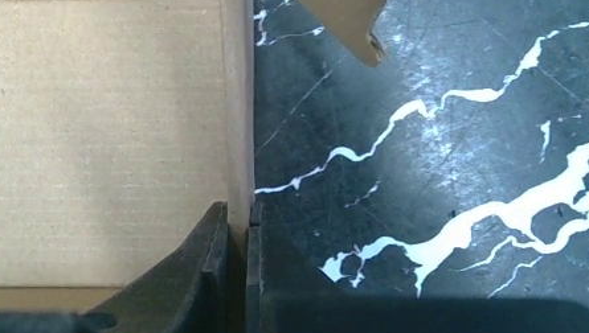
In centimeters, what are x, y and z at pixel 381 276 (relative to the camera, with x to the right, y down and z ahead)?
(2.6, 3.3, 17.3)

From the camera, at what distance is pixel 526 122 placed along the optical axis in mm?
163

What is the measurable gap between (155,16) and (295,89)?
1.81 inches

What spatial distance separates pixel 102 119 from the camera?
16.9 centimetres

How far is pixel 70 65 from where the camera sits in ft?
0.546

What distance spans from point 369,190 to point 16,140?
0.107 metres

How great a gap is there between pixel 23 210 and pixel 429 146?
0.406 ft

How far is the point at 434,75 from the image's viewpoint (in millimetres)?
164

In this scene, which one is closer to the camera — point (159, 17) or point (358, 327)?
point (358, 327)

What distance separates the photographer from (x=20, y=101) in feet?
0.552

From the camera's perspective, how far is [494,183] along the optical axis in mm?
166

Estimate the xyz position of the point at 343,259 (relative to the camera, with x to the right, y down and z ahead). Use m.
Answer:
(0.014, 0.028, 0.173)

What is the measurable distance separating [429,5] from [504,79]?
3.0 centimetres

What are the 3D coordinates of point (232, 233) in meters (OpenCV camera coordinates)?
(-0.013, 0.014, 0.123)

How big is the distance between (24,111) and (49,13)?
0.030 meters

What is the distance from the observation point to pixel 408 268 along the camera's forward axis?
0.172m

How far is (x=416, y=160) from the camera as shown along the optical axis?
0.549 feet

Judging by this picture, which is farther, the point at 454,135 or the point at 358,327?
the point at 454,135

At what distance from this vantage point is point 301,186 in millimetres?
172

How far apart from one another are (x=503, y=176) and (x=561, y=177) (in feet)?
0.052
